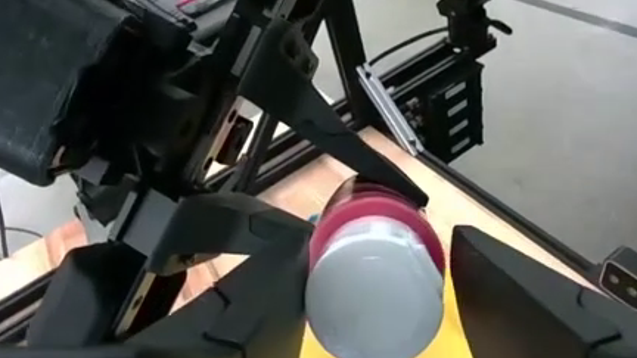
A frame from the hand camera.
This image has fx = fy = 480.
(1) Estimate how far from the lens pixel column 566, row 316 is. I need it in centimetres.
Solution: Somewhere near 6.4 cm.
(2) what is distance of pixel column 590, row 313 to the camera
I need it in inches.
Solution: I'd estimate 2.5 in.
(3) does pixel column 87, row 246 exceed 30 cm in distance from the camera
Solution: no
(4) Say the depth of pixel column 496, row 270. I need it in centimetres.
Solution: I'd say 8.1 cm.
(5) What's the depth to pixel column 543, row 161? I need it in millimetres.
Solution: That's 1745 mm.
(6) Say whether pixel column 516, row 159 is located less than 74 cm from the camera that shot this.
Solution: no
